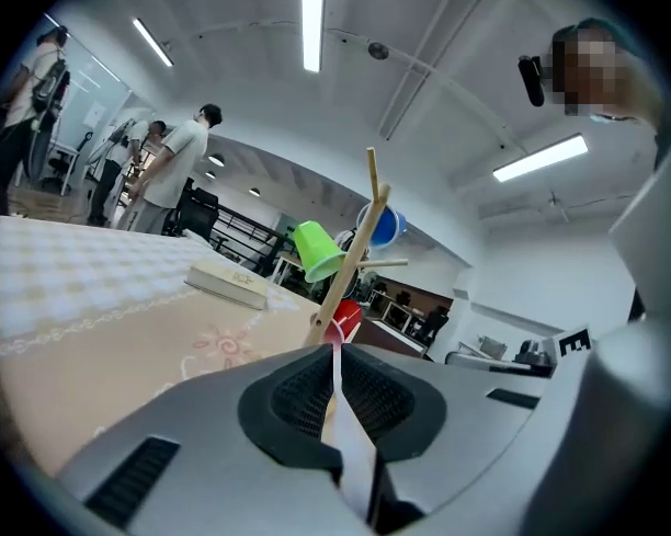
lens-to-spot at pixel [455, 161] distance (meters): 2.41
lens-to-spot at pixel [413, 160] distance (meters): 2.78
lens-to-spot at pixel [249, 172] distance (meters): 4.44
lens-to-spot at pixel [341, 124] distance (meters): 2.59
